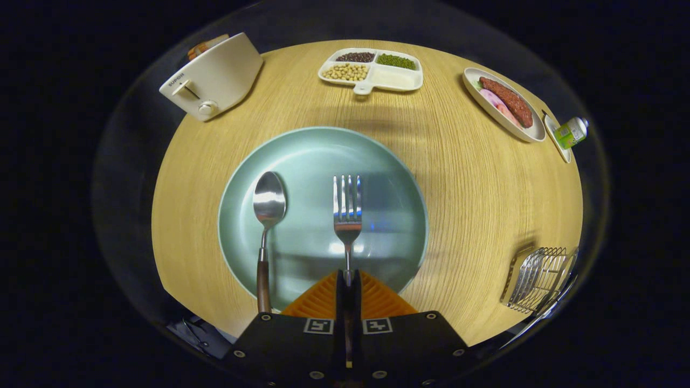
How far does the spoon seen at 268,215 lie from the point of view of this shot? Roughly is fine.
0.18 m
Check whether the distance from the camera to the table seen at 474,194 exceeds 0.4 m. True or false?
false
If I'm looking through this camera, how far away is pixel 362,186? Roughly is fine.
0.18 m
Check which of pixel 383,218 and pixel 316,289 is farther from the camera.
pixel 383,218
